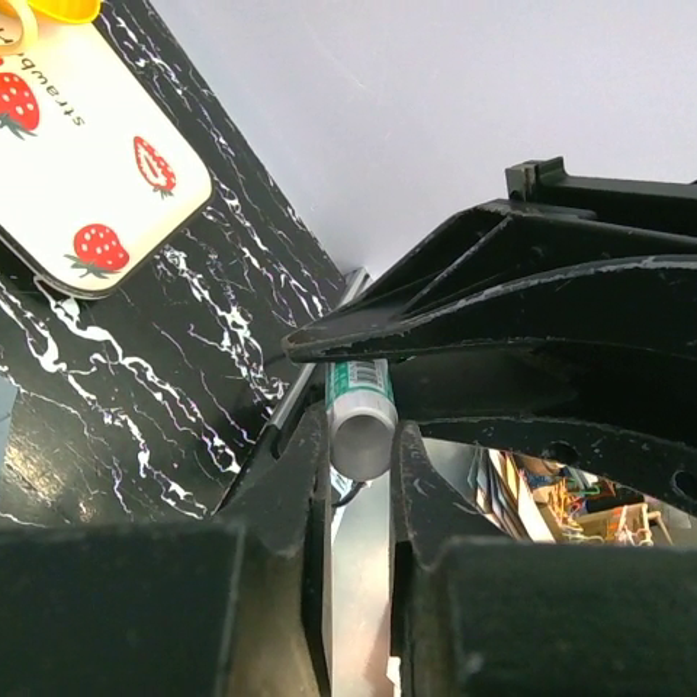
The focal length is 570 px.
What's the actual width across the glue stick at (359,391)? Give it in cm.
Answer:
1.6
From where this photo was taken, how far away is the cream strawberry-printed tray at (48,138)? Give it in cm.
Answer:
47.1
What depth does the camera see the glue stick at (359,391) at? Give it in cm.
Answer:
14.4
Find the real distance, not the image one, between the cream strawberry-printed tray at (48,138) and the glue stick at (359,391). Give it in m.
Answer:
0.464
